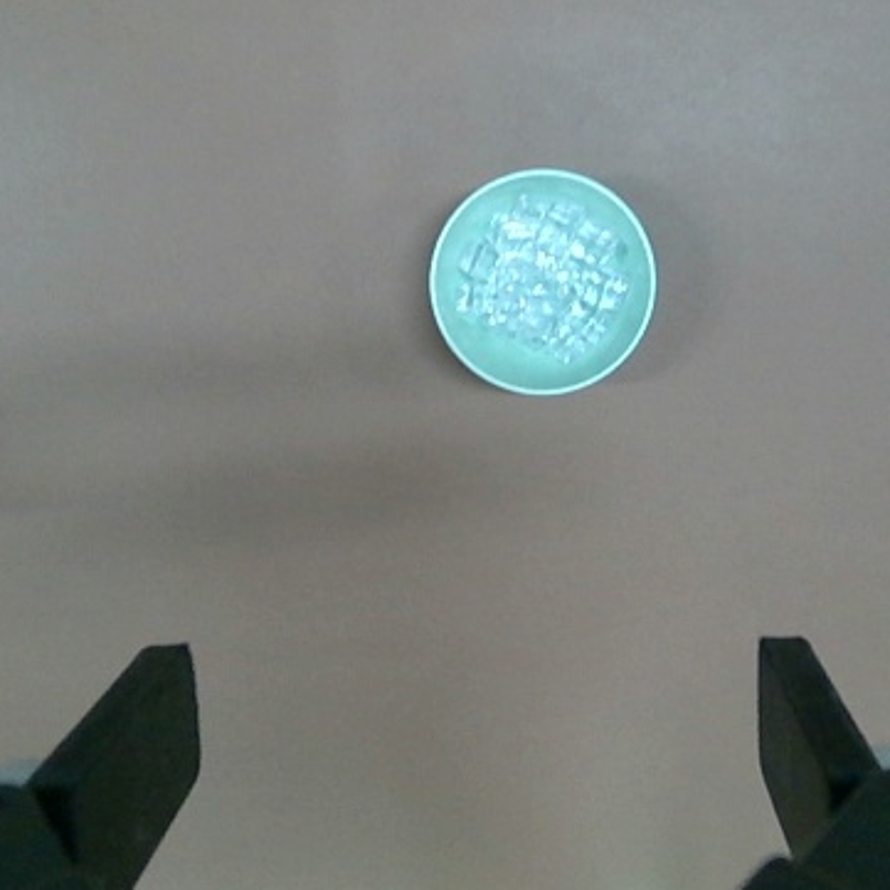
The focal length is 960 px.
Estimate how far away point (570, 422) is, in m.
0.633
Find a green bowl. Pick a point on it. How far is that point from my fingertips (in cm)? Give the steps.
Where the fingertips would meet: at (477, 657), depth ≈ 16.4 cm
Green bowl: at (511, 366), depth ≈ 59.9 cm
Forward = object depth - fingertip depth = 59.9 - 16.4 = 43.5 cm
Right of the fingertips ≈ -0.7 cm
Down from the fingertips ≈ -2.4 cm
Total distance = √(forward² + right² + down²) = √(43.5² + (-0.7)² + (-2.4)²) = 43.6 cm
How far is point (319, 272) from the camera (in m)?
0.618
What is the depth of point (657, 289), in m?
0.623
